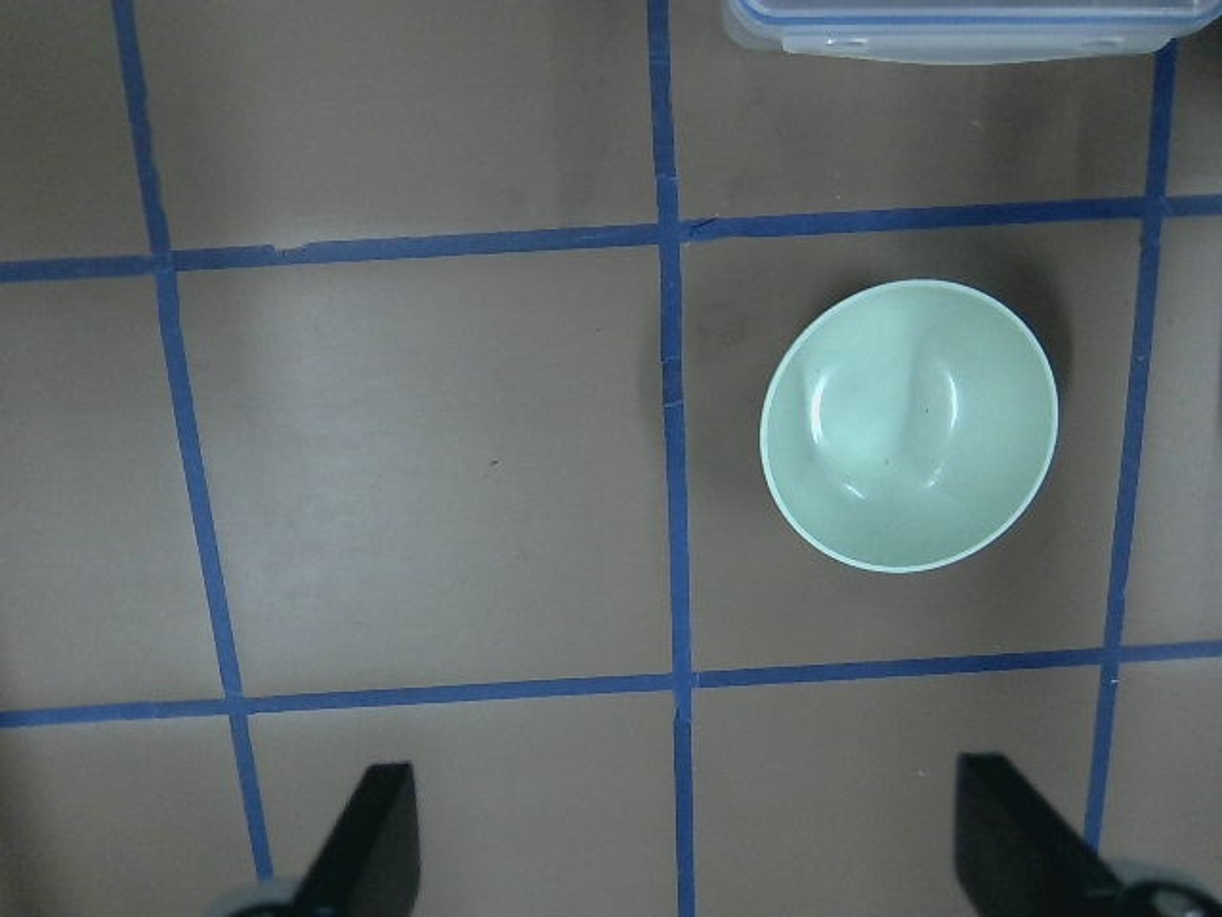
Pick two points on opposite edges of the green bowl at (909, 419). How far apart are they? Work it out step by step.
Actual size: about 13.4 cm
Edges: (801, 534), (1017, 318)
Size in the image = sqrt((1017 - 801)^2 + (534 - 318)^2) = 305 px
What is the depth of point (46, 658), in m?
0.476
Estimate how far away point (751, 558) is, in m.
0.471
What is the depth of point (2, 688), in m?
0.480
